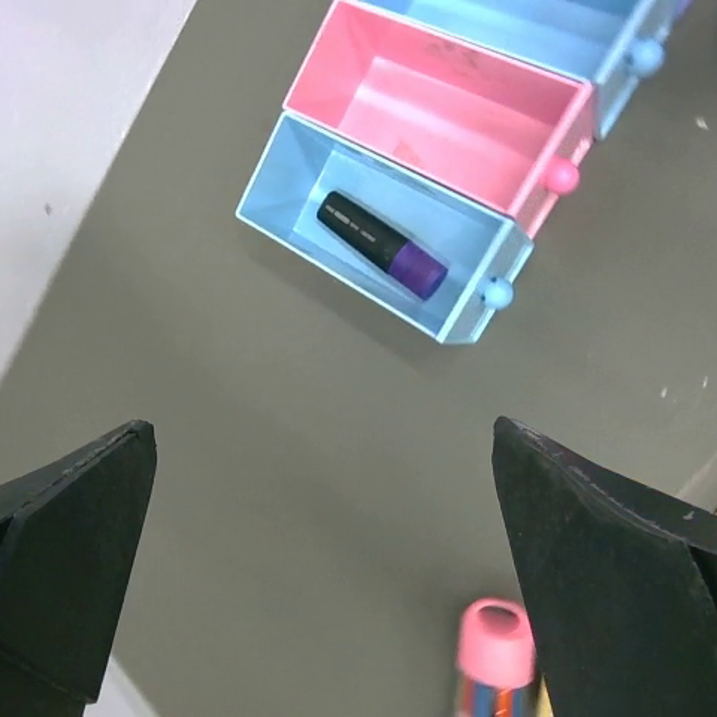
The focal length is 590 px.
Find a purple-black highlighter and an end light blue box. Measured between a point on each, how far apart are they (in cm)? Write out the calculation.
Purple-black highlighter: at (384, 245), depth ≈ 39.4 cm
End light blue box: at (306, 163), depth ≈ 41.6 cm
Offset in the image plane ≈ 8.2 cm
Depth offset = 41.6 - 39.4 = 2.2 cm
Straight-line distance = √(offset in the image plane² + depth offset²) = √(8.2² + 2.2²) = 8.5 cm
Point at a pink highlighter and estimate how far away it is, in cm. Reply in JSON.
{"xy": [496, 643], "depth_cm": 33.5}
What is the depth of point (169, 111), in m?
0.511
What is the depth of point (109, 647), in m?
0.120
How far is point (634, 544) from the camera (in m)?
0.080
